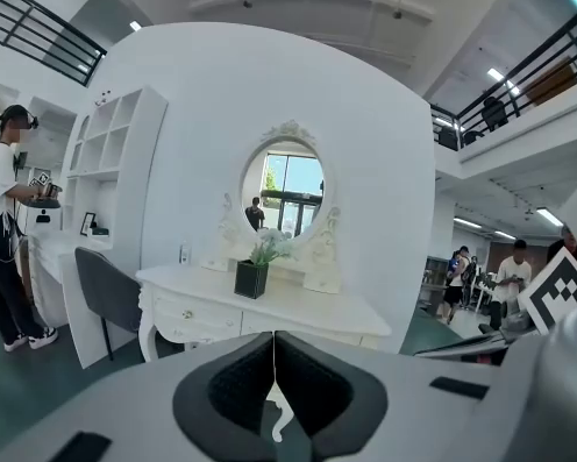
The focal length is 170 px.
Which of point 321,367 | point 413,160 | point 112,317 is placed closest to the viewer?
point 321,367

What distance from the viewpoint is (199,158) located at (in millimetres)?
989

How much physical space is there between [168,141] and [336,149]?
43.97 inches

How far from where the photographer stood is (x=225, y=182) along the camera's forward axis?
96.5 centimetres

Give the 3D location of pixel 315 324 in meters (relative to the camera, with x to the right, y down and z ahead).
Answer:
(0.086, 0.275, 0.482)

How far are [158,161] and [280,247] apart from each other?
1.13 meters

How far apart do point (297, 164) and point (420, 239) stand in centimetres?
81.3

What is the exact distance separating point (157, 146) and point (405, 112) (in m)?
1.67

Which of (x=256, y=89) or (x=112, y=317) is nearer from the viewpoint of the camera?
(x=112, y=317)

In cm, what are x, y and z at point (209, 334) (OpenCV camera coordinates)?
(-27.4, 36.8, 52.3)

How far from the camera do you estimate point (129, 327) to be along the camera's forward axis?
0.56 m

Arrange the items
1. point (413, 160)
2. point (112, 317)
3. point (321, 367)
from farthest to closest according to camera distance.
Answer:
point (413, 160) > point (112, 317) > point (321, 367)

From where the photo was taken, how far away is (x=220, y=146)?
0.98 metres

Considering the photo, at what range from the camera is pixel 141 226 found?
3.277 ft

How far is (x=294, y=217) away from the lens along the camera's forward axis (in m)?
0.95

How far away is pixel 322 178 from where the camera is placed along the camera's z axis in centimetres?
93.3

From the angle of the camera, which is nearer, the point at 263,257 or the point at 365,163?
the point at 263,257

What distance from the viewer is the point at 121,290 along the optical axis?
53.7 cm

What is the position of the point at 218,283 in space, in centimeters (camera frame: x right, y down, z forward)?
(-28.2, 20.9, 65.1)

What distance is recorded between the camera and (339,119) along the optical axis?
93.4 centimetres

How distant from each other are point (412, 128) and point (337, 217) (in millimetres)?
760

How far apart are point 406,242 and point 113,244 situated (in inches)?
68.59

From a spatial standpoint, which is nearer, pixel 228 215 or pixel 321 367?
pixel 321 367
